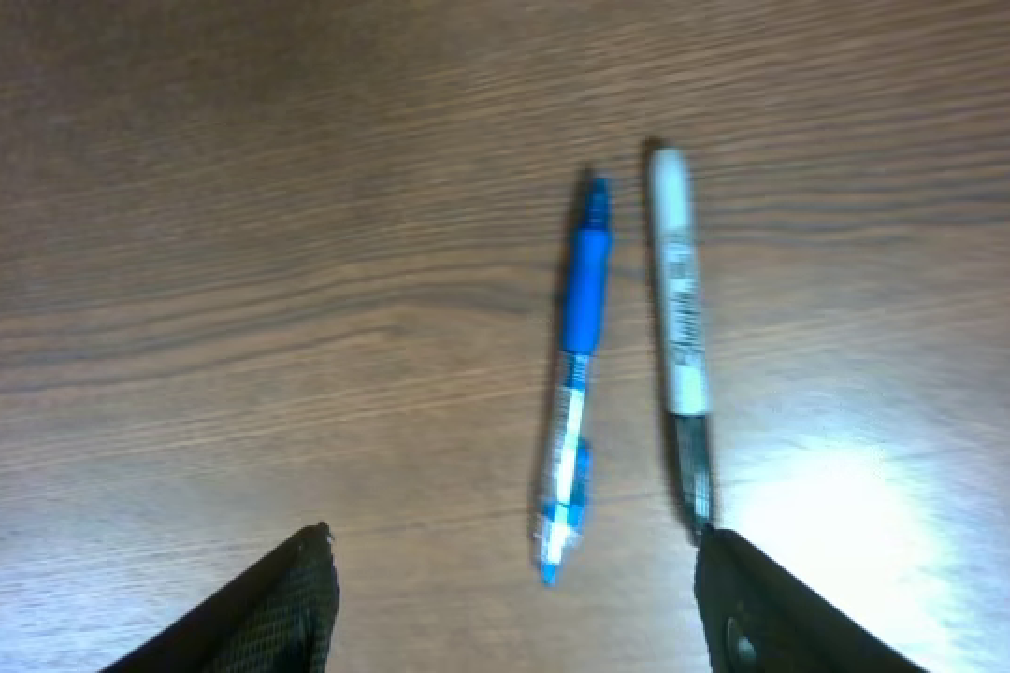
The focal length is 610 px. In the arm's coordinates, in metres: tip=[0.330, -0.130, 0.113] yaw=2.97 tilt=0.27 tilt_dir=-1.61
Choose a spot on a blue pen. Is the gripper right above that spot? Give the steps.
Blue pen: pixel (569, 458)
Going straight down, the gripper lands at: (534, 376)
Offset right in the picture ~ 0.013 m
Offset up in the picture ~ -0.029 m
Picture right, in the arm's axes = (cos(yaw), sin(yaw)) = (cos(2.97), sin(2.97)) = (-0.985, 0.171)
Picture up, in the arm's axes = (-sin(yaw), cos(yaw)) = (-0.171, -0.985)
Move = offset right * picture right + offset up * picture up = 0.013 * (-0.985, 0.171) + (-0.029) * (-0.171, -0.985) = (-0.008, 0.031) m
Goal = tip + move = (0.330, -0.130) + (-0.008, 0.031) = (0.322, -0.099) m
Length of the move = sqrt((-0.008)**2 + 0.031**2) = 0.032 m
Lined up (within 0.02 m)? 0.032 >= 0.02, so no
